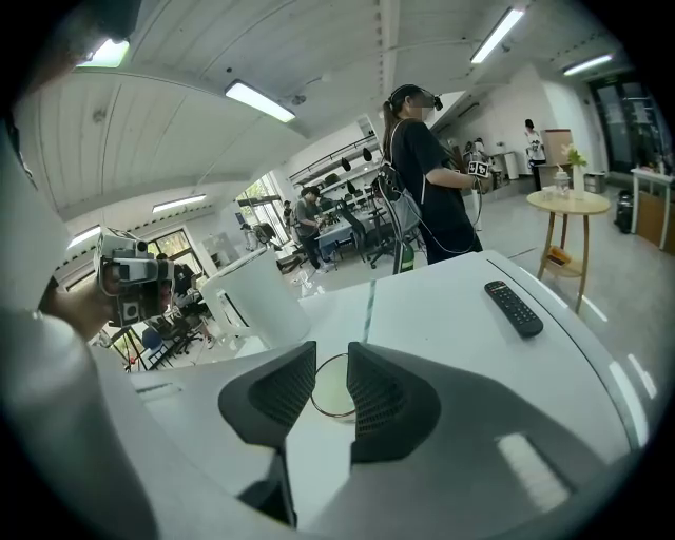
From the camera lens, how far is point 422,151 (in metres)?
0.575

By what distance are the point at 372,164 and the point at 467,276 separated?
2.918 meters

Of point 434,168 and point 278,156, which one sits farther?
point 278,156

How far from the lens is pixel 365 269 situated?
2352 millimetres

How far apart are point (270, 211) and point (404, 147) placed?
4876mm

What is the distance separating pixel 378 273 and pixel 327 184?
216.4cm

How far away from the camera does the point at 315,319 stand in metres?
0.455

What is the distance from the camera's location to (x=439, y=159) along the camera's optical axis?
0.551 m

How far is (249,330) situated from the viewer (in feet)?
1.197

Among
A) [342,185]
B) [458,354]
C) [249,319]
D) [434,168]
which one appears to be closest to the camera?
[458,354]

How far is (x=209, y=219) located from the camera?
4.167 metres

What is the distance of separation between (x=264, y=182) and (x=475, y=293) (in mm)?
5784

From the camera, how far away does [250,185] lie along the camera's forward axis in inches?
149.64

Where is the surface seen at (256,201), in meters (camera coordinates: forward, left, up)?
(4.465, 2.409, 2.006)

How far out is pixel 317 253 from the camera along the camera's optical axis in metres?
3.309

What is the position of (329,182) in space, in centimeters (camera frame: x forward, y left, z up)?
(303.8, 10.8, 170.8)

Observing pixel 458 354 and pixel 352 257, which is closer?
pixel 458 354

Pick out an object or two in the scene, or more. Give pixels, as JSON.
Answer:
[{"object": "small round table", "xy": [569, 201]}, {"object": "straw", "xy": [369, 309]}]
